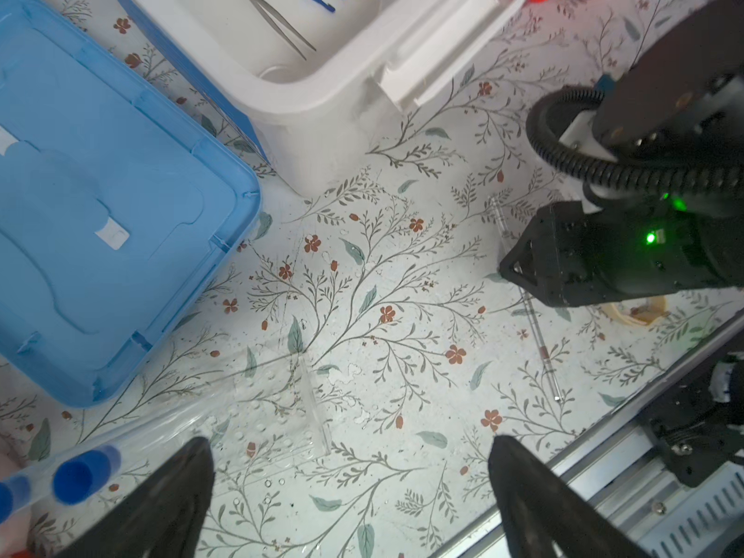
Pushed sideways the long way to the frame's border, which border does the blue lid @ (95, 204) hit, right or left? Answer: Right
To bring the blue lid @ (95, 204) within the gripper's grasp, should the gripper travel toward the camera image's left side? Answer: Yes
